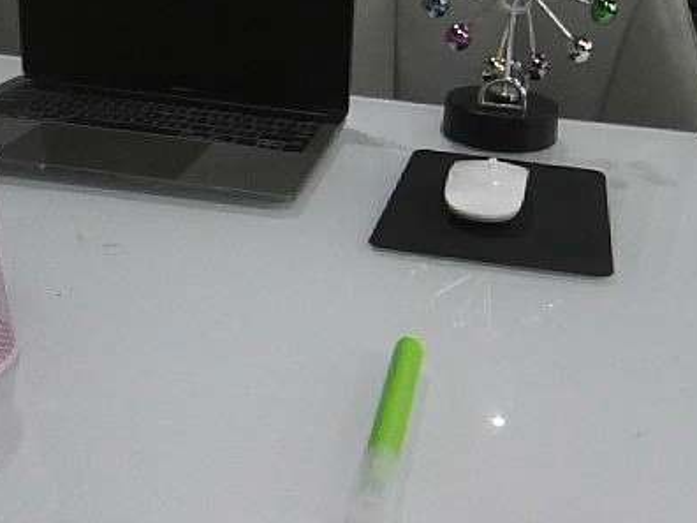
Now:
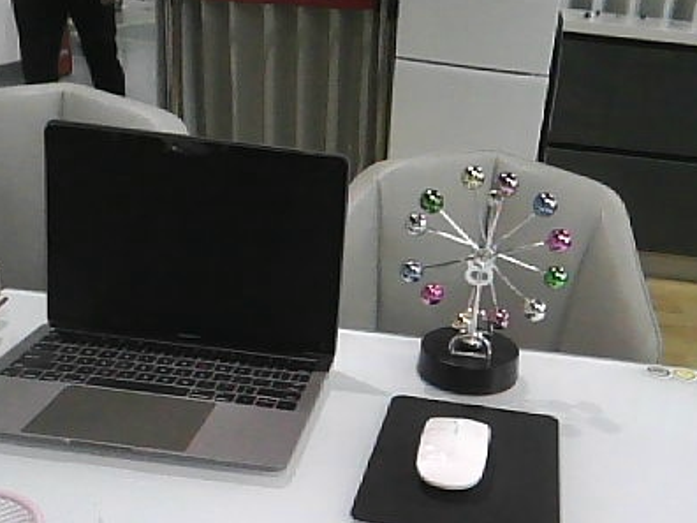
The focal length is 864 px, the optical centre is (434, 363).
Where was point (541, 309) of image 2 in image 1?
[586, 47]
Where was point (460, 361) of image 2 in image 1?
[491, 111]
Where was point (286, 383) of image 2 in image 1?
[292, 130]
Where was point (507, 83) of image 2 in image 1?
out of view
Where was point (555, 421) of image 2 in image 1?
[601, 175]
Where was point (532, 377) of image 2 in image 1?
[573, 140]
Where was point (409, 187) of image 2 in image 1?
out of view
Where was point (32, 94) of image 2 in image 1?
out of view
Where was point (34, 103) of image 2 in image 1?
out of view
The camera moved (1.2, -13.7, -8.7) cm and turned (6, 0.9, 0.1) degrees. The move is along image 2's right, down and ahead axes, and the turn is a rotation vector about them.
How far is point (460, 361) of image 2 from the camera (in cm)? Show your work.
In image 1: (491, 111)
Lens distortion: small
Without the rotation = (491, 111) rotated by (-6, -0.9, -0.1) degrees = (476, 207)
Parallax in y = 207 - 361 = -154 px
Pixels from centre = 207 - 363 = -156 px
Depth = (focal length * move down - pixels from centre * move ahead) / parallax = (864 * (-13.7) - (-156) * (-8.7)) / (-154) = (-11836.8 - 1357.2) / (-154) = -13194 / (-154) = 85.7 cm
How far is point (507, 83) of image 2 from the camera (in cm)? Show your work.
In image 1: out of view, so can't triangulate
Estimated depth ≈ 322.9 cm
